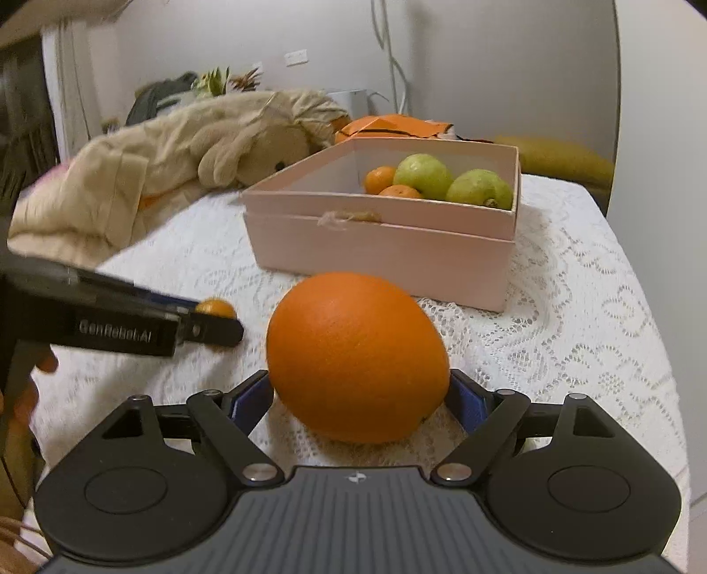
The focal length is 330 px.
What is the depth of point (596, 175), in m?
1.093
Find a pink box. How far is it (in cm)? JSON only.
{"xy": [440, 250], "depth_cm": 18.6}
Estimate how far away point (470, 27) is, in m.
1.249
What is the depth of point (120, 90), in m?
2.210
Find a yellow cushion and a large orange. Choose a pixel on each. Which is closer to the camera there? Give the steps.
Yellow cushion: pixel (551, 158), depth: about 114.7 cm
Large orange: pixel (359, 363), depth: about 9.9 cm
Depths: 9.9 < 114.7
Answer: large orange
